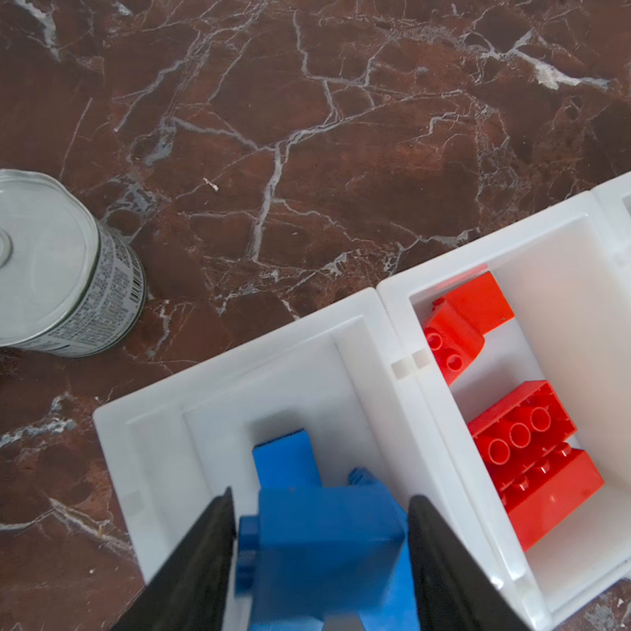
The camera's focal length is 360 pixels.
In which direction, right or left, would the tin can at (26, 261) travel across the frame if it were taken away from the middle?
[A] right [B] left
B

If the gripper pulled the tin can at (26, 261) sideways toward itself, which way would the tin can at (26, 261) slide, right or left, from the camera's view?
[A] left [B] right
B

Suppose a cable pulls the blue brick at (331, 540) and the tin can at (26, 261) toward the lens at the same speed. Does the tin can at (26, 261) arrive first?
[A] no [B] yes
A

